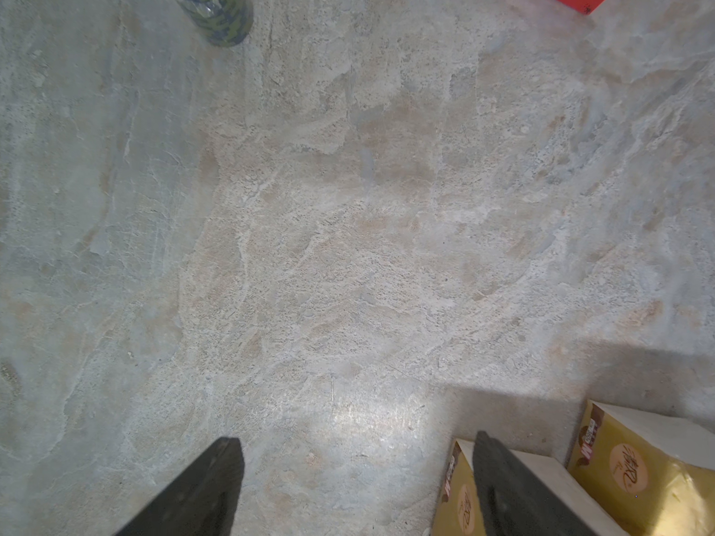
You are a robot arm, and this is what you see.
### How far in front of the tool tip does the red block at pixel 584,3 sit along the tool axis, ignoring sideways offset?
18.4 centimeters

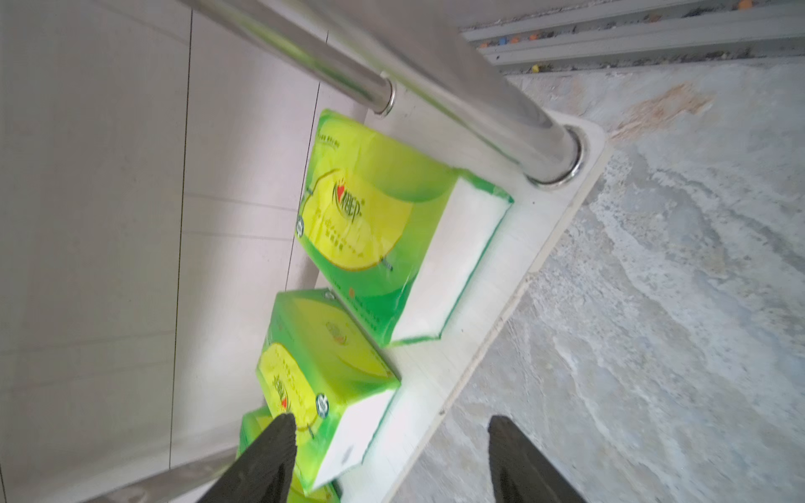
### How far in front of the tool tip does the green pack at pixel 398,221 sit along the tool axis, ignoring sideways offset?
8.1 centimeters

